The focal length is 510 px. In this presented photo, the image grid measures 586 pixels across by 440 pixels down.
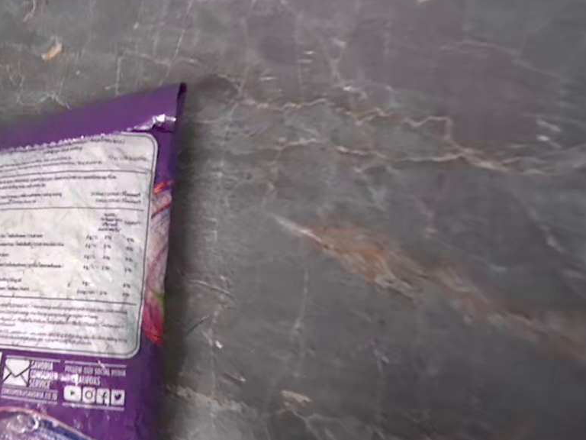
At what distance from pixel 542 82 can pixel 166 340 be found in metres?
0.111

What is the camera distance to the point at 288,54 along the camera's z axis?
6.46 inches

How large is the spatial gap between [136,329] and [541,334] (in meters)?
0.093

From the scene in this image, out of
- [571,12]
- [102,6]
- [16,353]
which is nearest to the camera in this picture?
[16,353]

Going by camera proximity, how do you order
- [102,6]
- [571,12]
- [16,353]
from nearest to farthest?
1. [16,353]
2. [571,12]
3. [102,6]

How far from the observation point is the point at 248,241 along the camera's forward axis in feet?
0.505

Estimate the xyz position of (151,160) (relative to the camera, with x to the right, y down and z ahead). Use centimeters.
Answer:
(-4.1, -1.7, 14.6)

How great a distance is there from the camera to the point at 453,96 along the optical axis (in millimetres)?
154

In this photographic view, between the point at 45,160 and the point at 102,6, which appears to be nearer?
the point at 45,160

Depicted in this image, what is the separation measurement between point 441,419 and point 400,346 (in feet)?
0.057

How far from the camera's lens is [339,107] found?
0.158 m

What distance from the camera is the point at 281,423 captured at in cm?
14.1

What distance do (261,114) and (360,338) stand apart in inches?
2.58

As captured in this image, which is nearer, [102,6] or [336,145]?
[336,145]

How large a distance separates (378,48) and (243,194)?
50 mm

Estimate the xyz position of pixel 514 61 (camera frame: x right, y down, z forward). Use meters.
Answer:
(0.049, -0.035, 0.153)

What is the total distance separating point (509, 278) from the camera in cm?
14.2

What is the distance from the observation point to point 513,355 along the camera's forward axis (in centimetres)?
13.8

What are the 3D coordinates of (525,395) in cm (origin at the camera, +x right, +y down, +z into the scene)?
(4.8, 3.7, 13.6)

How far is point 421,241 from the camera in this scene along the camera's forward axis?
5.78 inches

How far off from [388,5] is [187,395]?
0.115 m

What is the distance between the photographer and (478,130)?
15.1cm
